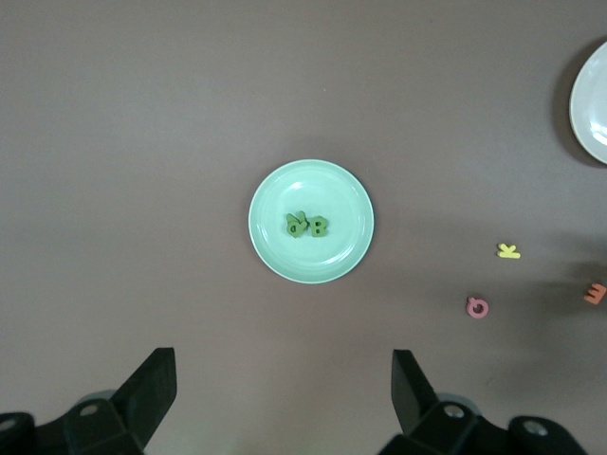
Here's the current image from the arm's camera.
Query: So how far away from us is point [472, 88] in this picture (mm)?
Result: 564
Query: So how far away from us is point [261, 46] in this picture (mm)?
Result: 571
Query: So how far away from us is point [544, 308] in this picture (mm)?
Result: 614
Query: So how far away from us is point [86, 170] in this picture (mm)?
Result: 618
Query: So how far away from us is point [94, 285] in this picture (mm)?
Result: 652
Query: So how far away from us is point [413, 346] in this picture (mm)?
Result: 638
